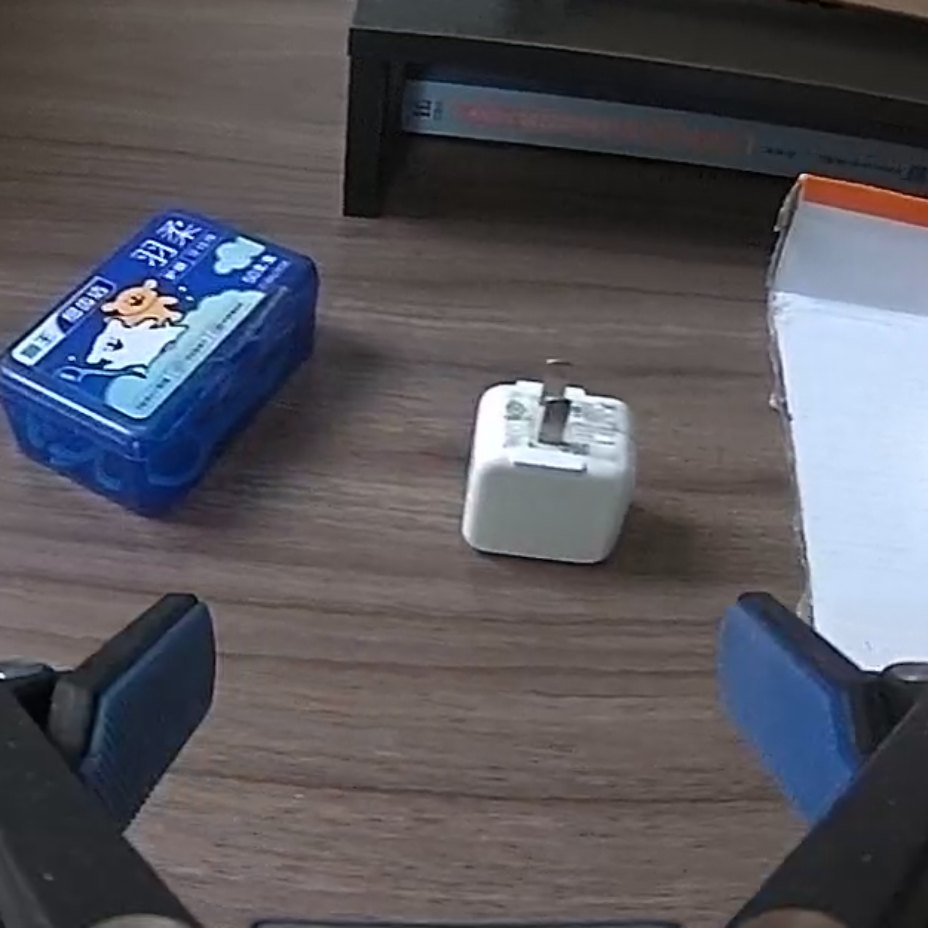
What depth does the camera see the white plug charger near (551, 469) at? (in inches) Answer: 10.6
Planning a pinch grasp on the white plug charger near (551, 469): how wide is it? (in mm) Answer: 42
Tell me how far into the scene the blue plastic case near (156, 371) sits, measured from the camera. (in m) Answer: 0.285
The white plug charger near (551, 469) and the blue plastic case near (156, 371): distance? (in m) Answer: 0.107
